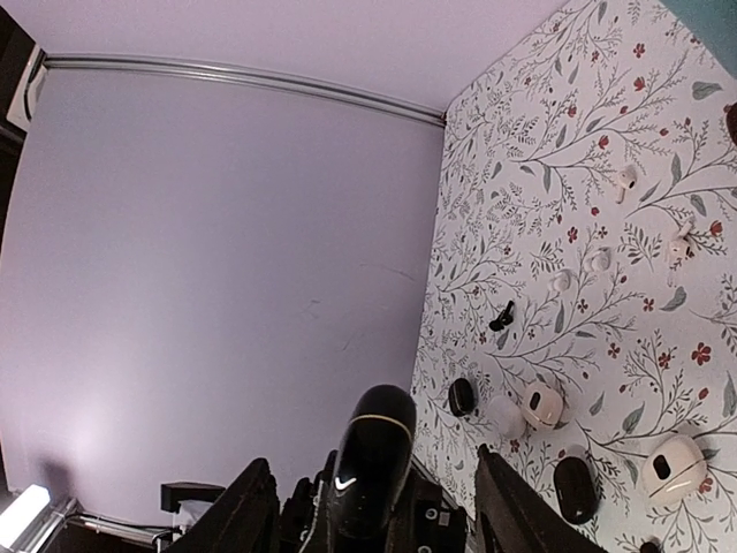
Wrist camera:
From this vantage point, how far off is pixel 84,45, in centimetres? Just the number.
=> 59
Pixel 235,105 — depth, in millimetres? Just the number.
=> 739
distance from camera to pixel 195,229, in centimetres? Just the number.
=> 72
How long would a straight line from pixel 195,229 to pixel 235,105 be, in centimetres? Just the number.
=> 27
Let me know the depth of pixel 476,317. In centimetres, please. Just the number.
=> 56
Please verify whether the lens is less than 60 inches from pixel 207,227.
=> yes
